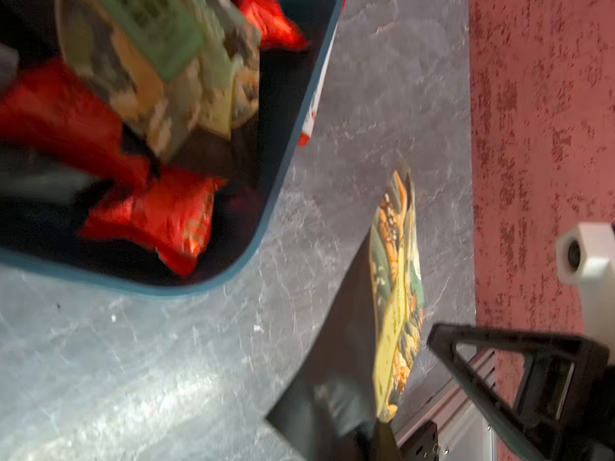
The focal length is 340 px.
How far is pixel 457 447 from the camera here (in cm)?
49.2

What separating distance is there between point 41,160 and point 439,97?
406mm

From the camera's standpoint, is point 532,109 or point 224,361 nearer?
point 224,361

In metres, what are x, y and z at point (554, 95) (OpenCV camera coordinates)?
(0.353, -0.182, 0.448)

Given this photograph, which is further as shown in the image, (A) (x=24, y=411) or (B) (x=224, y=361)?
(B) (x=224, y=361)

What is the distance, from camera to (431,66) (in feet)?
1.366

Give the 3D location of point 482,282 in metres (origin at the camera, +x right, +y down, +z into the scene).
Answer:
(0.314, 0.087, 0.571)

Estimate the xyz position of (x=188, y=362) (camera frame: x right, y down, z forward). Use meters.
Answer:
(-0.078, 0.084, 0.247)

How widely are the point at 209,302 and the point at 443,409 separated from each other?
0.388 metres

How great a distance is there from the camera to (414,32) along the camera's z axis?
0.394 metres

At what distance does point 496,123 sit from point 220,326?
0.500 m

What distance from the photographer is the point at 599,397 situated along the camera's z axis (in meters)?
0.142

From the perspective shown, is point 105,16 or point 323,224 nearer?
point 105,16

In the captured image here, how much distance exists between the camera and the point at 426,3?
406mm

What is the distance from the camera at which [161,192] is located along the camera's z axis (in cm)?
19.0

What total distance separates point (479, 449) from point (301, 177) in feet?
1.826

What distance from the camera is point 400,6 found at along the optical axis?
1.231 ft

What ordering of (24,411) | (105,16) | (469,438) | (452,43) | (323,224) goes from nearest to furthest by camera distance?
(105,16)
(24,411)
(323,224)
(452,43)
(469,438)

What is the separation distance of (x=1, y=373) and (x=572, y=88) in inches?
24.31

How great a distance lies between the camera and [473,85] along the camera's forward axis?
541 mm

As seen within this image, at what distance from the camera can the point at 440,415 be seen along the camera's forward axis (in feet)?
1.500

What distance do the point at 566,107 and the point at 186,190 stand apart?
0.510 meters

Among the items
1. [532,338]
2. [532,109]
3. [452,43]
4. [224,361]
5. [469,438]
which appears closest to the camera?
[532,338]
